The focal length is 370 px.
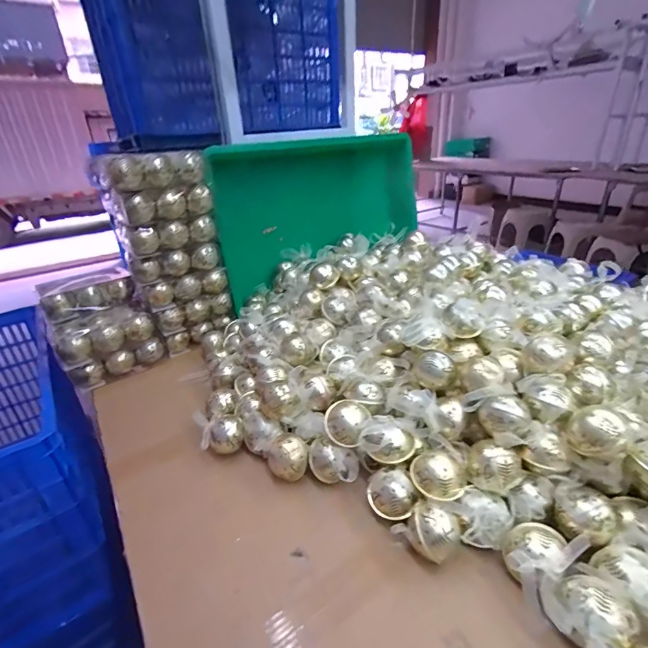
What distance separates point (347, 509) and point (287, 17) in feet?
4.135

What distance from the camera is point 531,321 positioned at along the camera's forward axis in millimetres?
554

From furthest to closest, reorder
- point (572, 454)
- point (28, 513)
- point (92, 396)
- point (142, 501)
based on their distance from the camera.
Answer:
1. point (92, 396)
2. point (28, 513)
3. point (142, 501)
4. point (572, 454)

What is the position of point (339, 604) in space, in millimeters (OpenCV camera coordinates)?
(16, 283, 377)

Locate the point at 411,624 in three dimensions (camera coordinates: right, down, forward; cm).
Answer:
(8.3, 28.7, 35.7)

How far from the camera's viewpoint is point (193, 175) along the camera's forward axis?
2.289ft

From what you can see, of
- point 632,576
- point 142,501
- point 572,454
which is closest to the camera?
point 632,576

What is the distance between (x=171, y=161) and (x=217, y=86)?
341 millimetres

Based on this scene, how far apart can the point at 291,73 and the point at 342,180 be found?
0.440 m

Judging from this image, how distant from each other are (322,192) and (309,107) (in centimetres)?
42.0

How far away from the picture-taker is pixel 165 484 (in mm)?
511

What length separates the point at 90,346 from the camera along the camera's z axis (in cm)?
71.0

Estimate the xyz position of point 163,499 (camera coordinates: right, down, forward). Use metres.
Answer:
(-0.212, 0.233, 0.495)

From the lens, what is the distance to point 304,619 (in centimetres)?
36.8

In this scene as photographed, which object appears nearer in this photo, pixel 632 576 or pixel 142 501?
pixel 632 576

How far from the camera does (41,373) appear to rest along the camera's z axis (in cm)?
108.6

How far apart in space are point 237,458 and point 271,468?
65 mm

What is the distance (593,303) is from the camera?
2.051 feet

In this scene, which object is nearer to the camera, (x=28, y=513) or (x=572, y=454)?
(x=572, y=454)

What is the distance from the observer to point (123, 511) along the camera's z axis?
0.491m

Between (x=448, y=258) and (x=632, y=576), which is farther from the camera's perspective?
(x=448, y=258)

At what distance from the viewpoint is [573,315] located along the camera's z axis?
0.566 meters

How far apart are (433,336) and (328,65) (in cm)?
107.1
